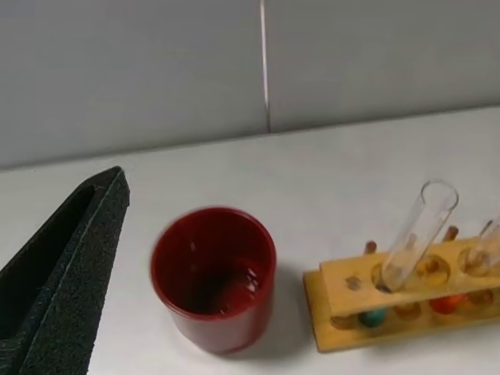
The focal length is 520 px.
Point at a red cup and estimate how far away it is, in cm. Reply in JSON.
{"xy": [214, 254], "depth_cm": 39.3}
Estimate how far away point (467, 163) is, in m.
0.490
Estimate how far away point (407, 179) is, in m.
0.481
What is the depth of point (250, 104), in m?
0.482
